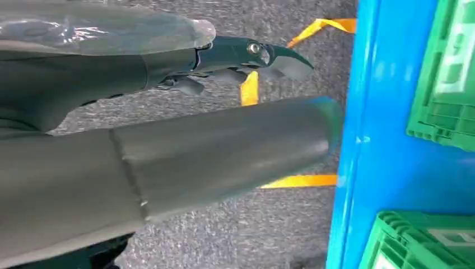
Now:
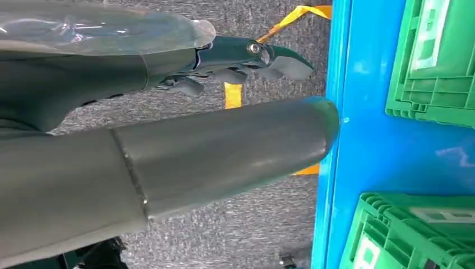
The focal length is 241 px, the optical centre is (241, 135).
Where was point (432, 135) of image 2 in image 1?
[452, 156]
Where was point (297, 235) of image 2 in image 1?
[308, 245]
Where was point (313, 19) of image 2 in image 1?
[332, 32]
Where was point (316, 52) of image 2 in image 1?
[334, 66]
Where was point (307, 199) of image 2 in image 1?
[319, 210]
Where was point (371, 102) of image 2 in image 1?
[391, 122]
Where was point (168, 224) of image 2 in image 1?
[181, 233]
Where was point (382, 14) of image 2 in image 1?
[407, 36]
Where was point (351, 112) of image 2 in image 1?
[371, 130]
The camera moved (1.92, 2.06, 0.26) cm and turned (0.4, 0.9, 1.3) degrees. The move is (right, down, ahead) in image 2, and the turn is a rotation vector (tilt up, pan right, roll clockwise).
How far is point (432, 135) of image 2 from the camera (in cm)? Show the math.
In image 1: (452, 156)
Lens distortion: small
Corrected for the turn = (452, 156) rotated by (-0.4, -0.9, -1.3) degrees = (446, 153)
Shift in y = 153 - 135 = 18 px
Pixels from centre = 153 - 135 = 18 px
Depth = (focal length · move down - pixels from centre · move ahead) / shift = (241 · 2.06 - 18 · 0.26) / 18 = (496.46 - 4.68) / 18 = 491.78 / 18 = 27.3 cm
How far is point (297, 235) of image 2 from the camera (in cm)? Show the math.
In image 1: (308, 245)
Lens distortion: small
Corrected for the turn = (308, 245) rotated by (-0.4, -0.9, -1.3) degrees = (307, 245)
Shift in x = 307 - 297 = 10 px
Pixels from centre = 307 - 241 = 66 px
Depth = (focal length · move right - pixels from centre · move ahead) / shift = (241 · 1.92 - 66 · 0.26) / 10 = (462.72 - 17.16) / 10 = 445.56 / 10 = 44.6 cm
